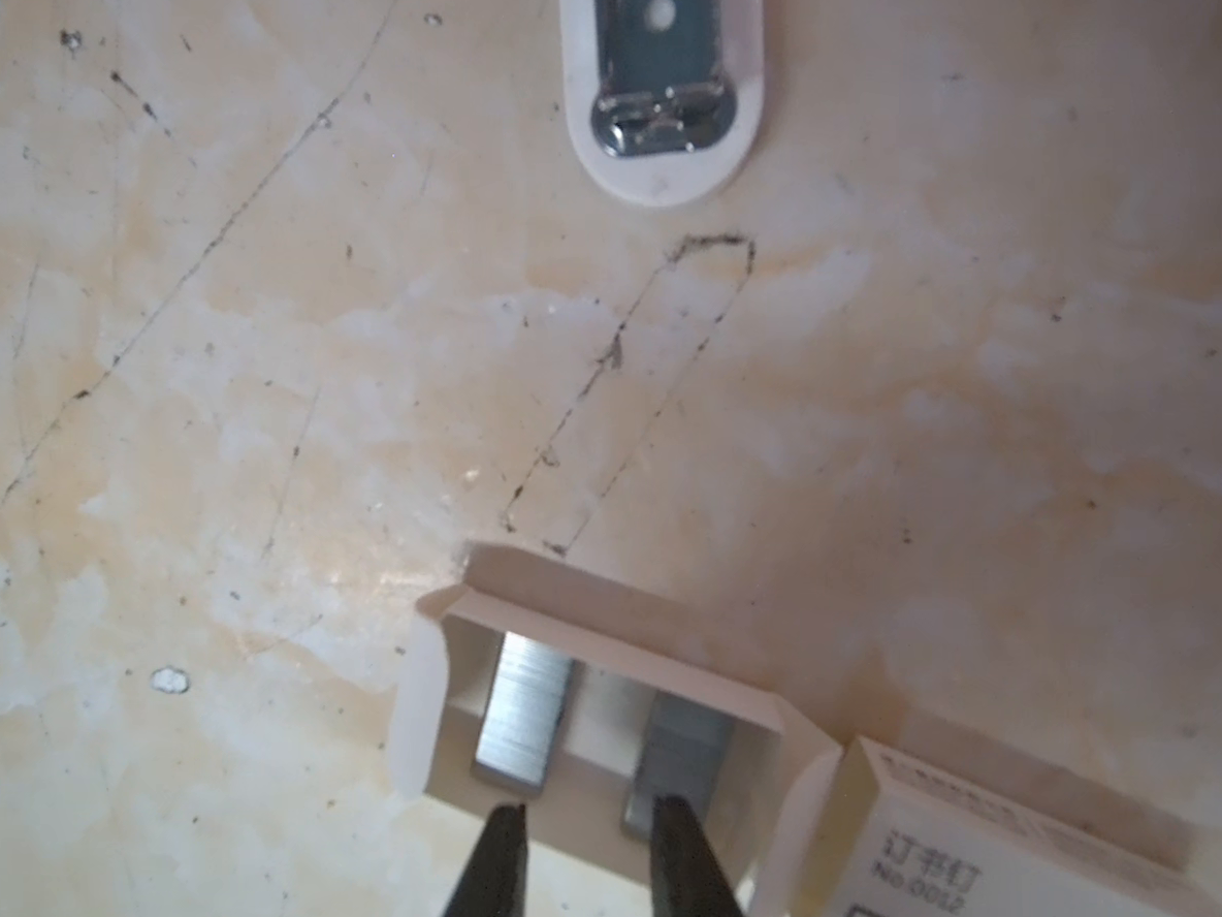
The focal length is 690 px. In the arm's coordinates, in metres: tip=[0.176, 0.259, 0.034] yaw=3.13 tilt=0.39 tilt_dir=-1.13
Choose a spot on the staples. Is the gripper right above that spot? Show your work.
Staples: at (528, 708)
Spot straight below the gripper: (600, 756)
Error right in the picture: about -0.011 m
Error up in the picture: about 0.009 m
Picture right, in the arm's axes = (cos(yaw), sin(yaw)) = (cos(3.13), sin(3.13)) = (-1.000, 0.012)
Picture up, in the arm's axes = (-sin(yaw), cos(yaw)) = (-0.012, -1.000)
Move = error right * picture right + error up * picture up = -0.011 * (-1.000, 0.012) + 0.009 * (-0.012, -1.000) = (0.011, -0.009) m
Goal = tip + move = (0.176, 0.259) + (0.011, -0.009) = (0.187, 0.250) m
Length of the move = sqrt(0.011^2 + (-0.009)^2) = 0.014 m
Lined up (within 0.02 m)? 0.014 < 0.02, so yes
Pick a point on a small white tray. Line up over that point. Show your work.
Small white tray: at (608, 602)
Spot straight below the gripper: (600, 756)
Error right in the picture: about 0.001 m
Error up in the picture: about 0.025 m
Picture right, in the arm's axes = (cos(yaw), sin(yaw)) = (cos(3.13), sin(3.13)) = (-1.000, 0.012)
Picture up, in the arm's axes = (-sin(yaw), cos(yaw)) = (-0.012, -1.000)
Move = error right * picture right + error up * picture up = 0.001 * (-1.000, 0.012) + 0.025 * (-0.012, -1.000) = (-0.001, -0.025) m
Goal = tip + move = (0.176, 0.259) + (-0.001, -0.025) = (0.175, 0.234) m
Length of the move = sqrt((-0.001)^2 + (-0.025)^2) = 0.025 m
Lined up already (within 0.02 m)? 0.025 >= 0.02, so no
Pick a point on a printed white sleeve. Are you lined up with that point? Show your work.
Printed white sleeve: at (1016, 912)
Spot straight below the gripper: (600, 756)
Error right in the picture: about 0.060 m
Error up in the picture: about -0.009 m
Picture right, in the arm's axes = (cos(yaw), sin(yaw)) = (cos(3.13), sin(3.13)) = (-1.000, 0.012)
Picture up, in the arm's axes = (-sin(yaw), cos(yaw)) = (-0.012, -1.000)
Move = error right * picture right + error up * picture up = 0.060 * (-1.000, 0.012) + (-0.009) * (-0.012, -1.000) = (-0.060, 0.010) m
Goal = tip + move = (0.176, 0.259) + (-0.060, 0.010) = (0.116, 0.269) m
Length of the move = sqrt((-0.060)^2 + 0.010^2) = 0.061 m
Lined up (within 0.02 m)? 0.061 >= 0.02, so no
